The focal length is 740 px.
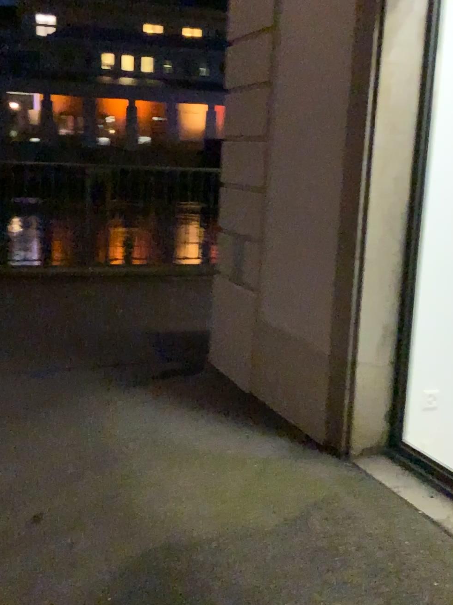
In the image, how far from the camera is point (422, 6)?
116 inches

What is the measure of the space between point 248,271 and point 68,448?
4.50 feet

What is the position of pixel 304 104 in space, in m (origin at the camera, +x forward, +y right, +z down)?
(3.44, 0.37, -0.93)

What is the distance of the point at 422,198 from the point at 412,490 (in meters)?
1.21

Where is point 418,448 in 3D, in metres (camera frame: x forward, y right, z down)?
(3.47, 0.89, 0.67)

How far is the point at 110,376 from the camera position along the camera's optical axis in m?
4.29

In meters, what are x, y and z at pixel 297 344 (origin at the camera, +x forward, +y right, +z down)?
(3.57, 0.34, 0.20)

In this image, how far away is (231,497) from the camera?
2.88 meters

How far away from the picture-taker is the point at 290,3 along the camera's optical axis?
355 centimetres

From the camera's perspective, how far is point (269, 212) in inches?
153

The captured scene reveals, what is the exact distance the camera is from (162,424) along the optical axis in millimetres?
3599

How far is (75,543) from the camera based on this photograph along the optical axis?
2.55m

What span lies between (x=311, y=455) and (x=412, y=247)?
3.32 feet

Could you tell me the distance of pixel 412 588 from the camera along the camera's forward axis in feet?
7.66

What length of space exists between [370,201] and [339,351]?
67 centimetres

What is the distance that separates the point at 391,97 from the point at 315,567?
1.82m

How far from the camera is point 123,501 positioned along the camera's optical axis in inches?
112
